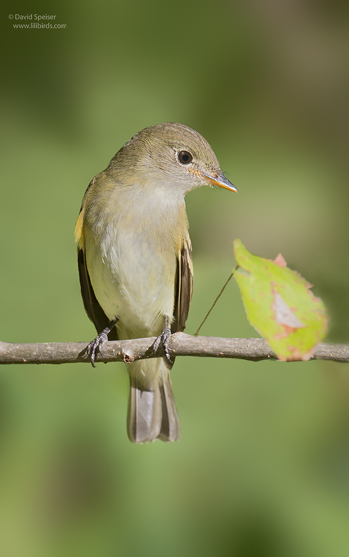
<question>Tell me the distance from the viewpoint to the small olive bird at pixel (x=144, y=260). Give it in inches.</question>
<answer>10.4</answer>
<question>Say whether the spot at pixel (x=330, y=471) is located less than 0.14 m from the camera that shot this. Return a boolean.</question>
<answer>false</answer>
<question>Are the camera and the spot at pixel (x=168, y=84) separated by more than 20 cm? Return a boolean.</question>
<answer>true</answer>
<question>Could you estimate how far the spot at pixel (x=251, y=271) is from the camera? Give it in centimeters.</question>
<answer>21.1</answer>
